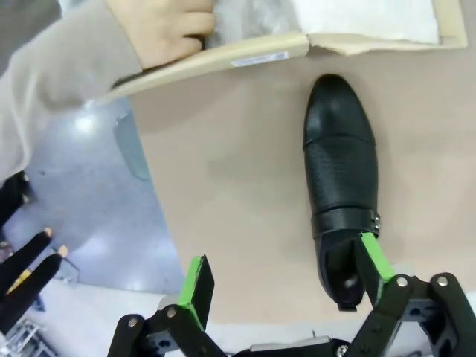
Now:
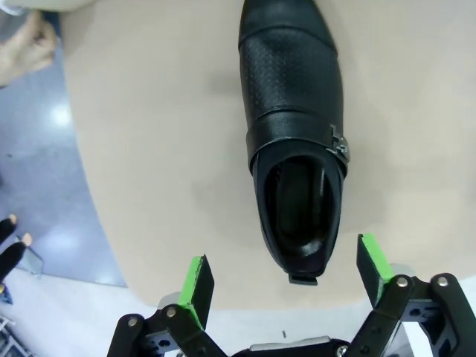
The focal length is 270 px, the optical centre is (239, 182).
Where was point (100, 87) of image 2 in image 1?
[180, 161]
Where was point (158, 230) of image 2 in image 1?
[229, 269]
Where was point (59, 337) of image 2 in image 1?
[92, 341]
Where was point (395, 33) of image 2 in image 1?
[421, 118]
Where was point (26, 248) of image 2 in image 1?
[62, 259]
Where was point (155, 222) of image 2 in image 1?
[227, 262]
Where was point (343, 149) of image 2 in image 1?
[377, 225]
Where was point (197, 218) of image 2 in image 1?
[263, 260]
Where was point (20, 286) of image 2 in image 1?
[54, 294]
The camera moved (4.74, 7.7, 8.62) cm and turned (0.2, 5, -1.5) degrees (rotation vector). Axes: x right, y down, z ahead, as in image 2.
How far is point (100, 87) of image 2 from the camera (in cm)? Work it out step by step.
Same point in image 1: (180, 161)
Lens distortion: too large to triangulate
Estimated depth ≈ 26.5 cm
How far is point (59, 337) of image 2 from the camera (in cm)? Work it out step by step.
Same point in image 1: (92, 341)
Lens distortion: too large to triangulate
Estimated depth ≈ 220.2 cm
